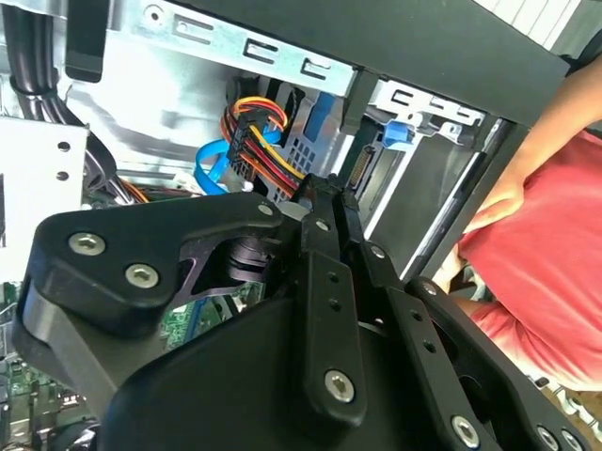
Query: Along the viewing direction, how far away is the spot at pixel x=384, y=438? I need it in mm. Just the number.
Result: 65
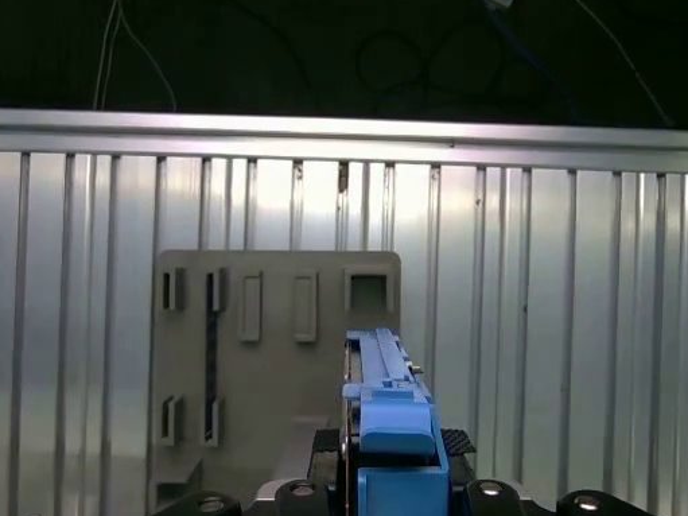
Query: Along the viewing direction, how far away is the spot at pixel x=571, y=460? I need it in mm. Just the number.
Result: 464
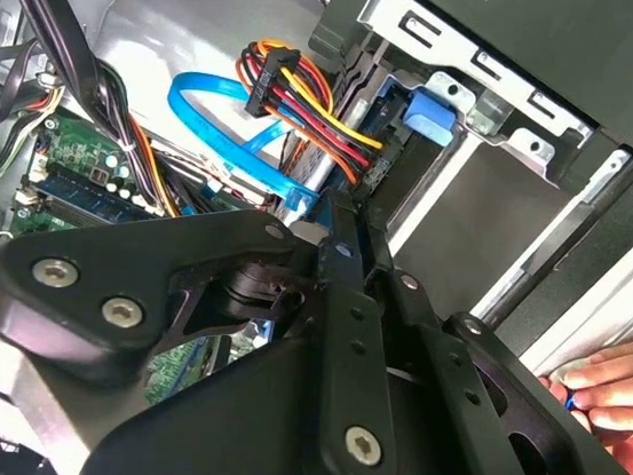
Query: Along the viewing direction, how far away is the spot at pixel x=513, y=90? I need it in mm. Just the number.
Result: 137
